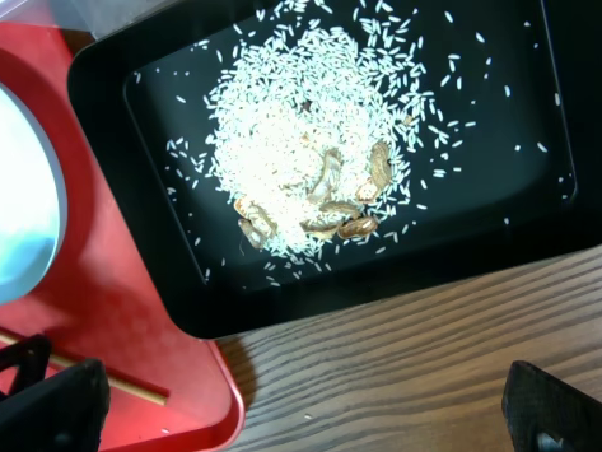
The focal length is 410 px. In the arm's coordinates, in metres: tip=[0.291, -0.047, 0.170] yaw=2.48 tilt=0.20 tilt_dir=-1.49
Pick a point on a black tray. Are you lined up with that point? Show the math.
Black tray: at (508, 217)
Where the gripper would land: (345, 207)
Error right in the image ≈ 0.099 m
Error up in the image ≈ -0.003 m
Image right, in the arm's axes = (cos(yaw), sin(yaw)) = (cos(2.48), sin(2.48)) = (-0.789, 0.614)
Image up, in the arm's axes = (-sin(yaw), cos(yaw)) = (-0.614, -0.789)
Move = error right * image right + error up * image up = 0.099 * (-0.789, 0.614) + (-0.003) * (-0.614, -0.789) = (-0.076, 0.063) m
New position = tip + move = (0.291, -0.047) + (-0.076, 0.063) = (0.215, 0.016) m
Distance to move = sqrt((-0.076)^2 + 0.063^2) = 0.099 m
Lined up (within 0.02 m)? 0.099 >= 0.02, so no
